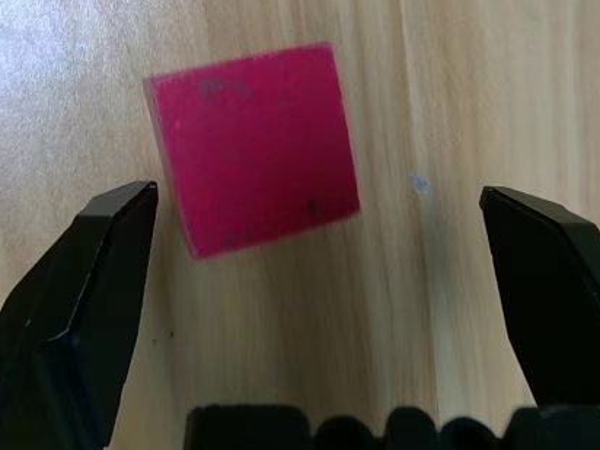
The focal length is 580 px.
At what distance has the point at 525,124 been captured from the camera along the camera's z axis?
0.630 ft

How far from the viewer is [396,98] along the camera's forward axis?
17.6 centimetres

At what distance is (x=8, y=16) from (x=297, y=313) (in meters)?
0.114

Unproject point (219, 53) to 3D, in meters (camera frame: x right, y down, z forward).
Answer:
(-0.022, -0.047, 0.153)

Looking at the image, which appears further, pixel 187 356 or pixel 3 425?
pixel 187 356

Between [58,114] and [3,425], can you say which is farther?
[58,114]

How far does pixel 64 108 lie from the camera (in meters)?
0.143

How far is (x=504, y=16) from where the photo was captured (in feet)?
0.599

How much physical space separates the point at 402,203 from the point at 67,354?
0.406ft

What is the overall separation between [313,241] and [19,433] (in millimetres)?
112

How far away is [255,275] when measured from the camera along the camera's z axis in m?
0.171

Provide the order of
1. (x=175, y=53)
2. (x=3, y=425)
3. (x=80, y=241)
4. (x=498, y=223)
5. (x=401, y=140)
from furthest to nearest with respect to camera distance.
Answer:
(x=401, y=140), (x=175, y=53), (x=498, y=223), (x=80, y=241), (x=3, y=425)

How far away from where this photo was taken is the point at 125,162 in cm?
15.2

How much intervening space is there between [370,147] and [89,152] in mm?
82

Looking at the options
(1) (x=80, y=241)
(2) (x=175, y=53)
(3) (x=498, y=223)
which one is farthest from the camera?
(2) (x=175, y=53)

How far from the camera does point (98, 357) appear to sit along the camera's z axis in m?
0.090

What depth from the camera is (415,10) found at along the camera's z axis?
0.566ft

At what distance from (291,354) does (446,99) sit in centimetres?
9.3

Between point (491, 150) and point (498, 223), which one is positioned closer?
point (498, 223)

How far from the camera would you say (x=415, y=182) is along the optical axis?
183 mm

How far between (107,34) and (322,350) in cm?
11.2

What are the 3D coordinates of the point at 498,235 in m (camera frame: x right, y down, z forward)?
(0.042, 0.002, 0.124)

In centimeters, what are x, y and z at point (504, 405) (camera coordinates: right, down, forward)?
(7.1, 6.2, 20.8)
